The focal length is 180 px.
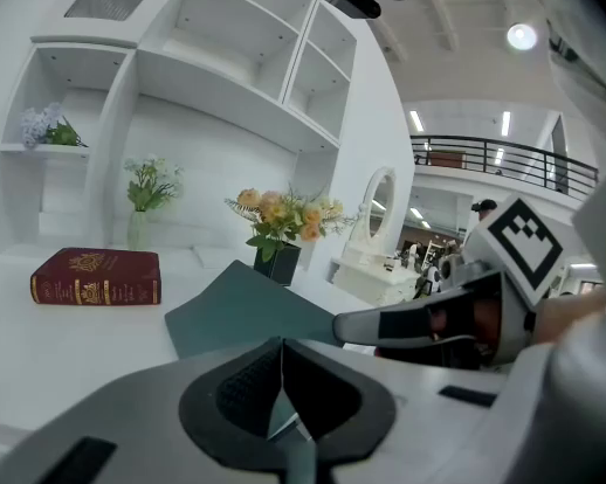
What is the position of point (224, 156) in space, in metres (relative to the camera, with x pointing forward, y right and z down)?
(0.594, -0.292, -0.332)

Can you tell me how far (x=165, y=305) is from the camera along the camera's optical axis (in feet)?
0.778

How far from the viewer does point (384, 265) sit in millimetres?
1457

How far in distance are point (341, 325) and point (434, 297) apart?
7.3 centimetres

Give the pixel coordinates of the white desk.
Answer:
(13,350)

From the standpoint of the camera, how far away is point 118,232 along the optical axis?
15.31 inches

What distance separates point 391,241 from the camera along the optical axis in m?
2.048

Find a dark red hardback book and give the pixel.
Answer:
[95, 276]

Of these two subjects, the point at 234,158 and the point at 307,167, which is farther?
the point at 307,167

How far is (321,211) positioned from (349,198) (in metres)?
0.943

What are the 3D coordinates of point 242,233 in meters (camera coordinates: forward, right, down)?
(0.734, -0.260, -0.040)

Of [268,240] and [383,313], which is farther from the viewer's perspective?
[268,240]

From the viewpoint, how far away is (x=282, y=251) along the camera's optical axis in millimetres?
448

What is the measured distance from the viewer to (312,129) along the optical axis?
1.797ft

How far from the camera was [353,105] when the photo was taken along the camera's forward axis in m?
1.001

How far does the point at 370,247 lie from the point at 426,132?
192.80 inches

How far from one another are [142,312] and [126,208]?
436 millimetres

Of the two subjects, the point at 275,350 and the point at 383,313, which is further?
the point at 383,313

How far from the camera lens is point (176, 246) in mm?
546
